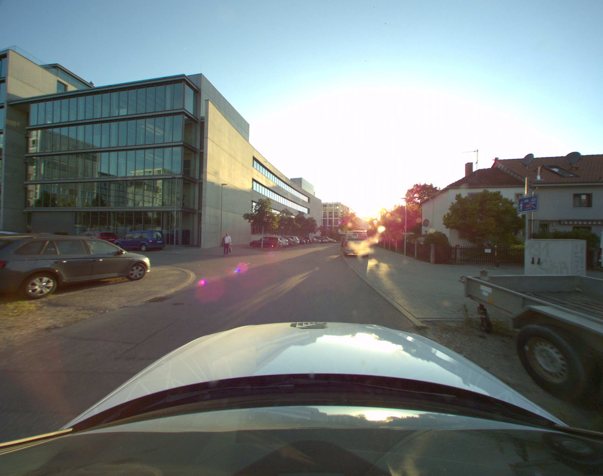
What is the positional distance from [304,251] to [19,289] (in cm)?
1892

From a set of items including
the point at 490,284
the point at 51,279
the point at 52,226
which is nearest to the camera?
the point at 490,284

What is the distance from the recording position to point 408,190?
177ft

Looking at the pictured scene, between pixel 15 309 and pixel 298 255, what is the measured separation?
49.4ft

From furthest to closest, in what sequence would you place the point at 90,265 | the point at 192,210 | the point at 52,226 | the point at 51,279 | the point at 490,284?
1. the point at 52,226
2. the point at 192,210
3. the point at 90,265
4. the point at 51,279
5. the point at 490,284

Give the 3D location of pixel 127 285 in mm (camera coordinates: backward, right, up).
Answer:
(-6992, -5537, -1498)

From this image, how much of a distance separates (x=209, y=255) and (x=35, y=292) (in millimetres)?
12233

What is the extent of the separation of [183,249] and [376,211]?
26.1 m

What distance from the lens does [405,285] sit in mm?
7111

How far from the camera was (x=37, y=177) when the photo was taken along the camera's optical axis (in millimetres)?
28697

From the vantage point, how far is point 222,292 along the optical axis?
6278 millimetres

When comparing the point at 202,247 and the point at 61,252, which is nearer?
the point at 61,252

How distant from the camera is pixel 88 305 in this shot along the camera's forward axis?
16.6ft

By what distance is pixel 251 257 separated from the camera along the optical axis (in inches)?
655

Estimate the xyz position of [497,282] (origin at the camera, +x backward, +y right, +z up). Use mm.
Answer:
(-3660, 3117, -735)

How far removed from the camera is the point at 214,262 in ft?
44.2

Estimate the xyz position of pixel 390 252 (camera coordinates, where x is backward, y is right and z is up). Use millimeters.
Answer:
(-20635, 7781, -1464)

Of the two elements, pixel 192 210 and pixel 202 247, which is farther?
pixel 192 210

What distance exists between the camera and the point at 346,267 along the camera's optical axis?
11.2 meters

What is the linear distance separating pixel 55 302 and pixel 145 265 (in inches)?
117

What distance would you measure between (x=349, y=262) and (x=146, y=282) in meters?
9.86

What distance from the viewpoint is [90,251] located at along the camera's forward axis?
6.36m

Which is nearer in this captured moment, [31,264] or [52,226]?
[31,264]
